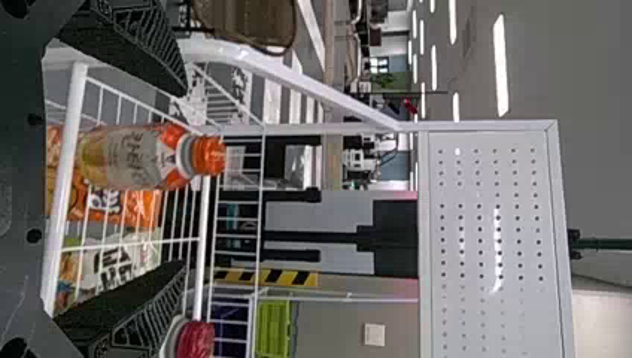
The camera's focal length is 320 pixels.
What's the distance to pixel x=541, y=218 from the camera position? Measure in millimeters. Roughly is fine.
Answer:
The camera is 439 mm from pixel x=541, y=218.
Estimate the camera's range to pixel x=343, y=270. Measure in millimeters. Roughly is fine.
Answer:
It's 2053 mm away.
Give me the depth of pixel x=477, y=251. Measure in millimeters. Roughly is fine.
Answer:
446 mm from the camera.
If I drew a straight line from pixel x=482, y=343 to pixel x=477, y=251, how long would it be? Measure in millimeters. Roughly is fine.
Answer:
approx 122 mm
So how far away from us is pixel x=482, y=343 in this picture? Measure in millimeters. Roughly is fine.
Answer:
Approximately 430 mm.
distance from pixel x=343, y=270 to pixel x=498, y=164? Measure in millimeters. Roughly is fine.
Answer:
1710 mm
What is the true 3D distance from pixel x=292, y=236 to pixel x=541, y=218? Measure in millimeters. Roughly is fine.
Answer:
Straight line: 1071 mm.
